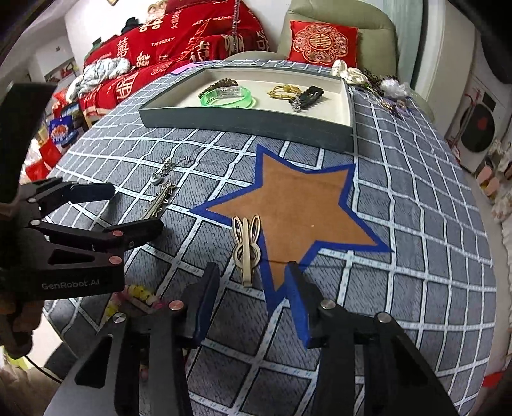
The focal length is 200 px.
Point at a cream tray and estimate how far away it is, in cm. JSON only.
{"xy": [324, 124], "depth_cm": 17.0}
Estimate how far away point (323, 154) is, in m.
0.190
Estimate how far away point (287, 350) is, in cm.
9.9
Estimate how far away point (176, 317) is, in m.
0.069
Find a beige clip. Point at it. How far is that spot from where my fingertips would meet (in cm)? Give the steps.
Where the fingertips would meet: pixel (252, 272), depth ~ 12.9 cm
Beige clip: pixel (246, 234), depth ~ 14.3 cm
Ahead = object depth - fingertip depth = 14.3 - 12.9 = 1.4 cm
Right of the fingertips ~ -0.4 cm
Down from the fingertips ~ -2.5 cm
Distance = sqrt(ahead**2 + right**2 + down**2) = sqrt(1.4**2 + (-0.4)**2 + (-2.5)**2) = 2.9 cm
